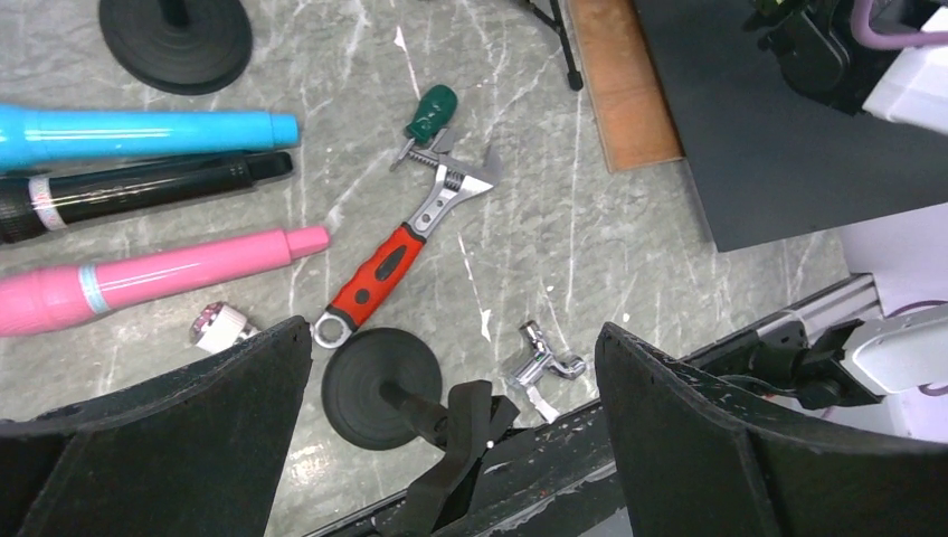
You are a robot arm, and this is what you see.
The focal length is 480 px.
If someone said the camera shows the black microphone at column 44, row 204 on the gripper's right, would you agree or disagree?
Disagree

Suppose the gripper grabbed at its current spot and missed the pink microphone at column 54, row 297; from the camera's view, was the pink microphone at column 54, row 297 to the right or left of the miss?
Left

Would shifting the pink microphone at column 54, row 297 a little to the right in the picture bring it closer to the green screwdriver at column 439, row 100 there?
Yes

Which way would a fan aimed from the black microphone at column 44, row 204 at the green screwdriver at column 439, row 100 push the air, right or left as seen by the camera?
Right

